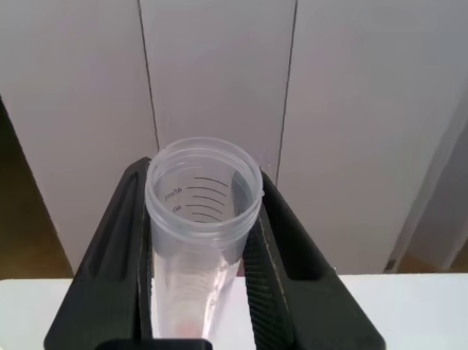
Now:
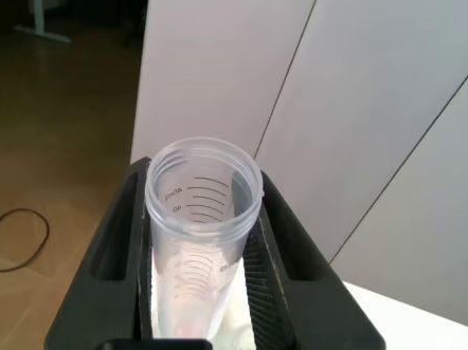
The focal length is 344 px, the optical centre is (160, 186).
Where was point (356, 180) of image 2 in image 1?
[251, 153]
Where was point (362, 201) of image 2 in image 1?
[266, 168]
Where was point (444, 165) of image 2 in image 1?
[309, 115]
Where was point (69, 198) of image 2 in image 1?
[17, 263]
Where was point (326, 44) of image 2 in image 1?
[166, 51]
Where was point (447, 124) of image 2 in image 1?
[296, 80]
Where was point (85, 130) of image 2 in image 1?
[18, 191]
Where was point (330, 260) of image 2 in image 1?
hidden
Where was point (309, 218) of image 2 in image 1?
hidden
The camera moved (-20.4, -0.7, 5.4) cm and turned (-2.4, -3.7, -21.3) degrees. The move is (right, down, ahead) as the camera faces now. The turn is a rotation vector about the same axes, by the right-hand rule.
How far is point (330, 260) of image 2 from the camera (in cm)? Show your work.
In image 1: hidden, so can't triangulate
Depth ≈ 125.1 cm
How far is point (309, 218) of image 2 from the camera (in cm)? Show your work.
In image 1: hidden, so can't triangulate
Depth ≈ 116.3 cm
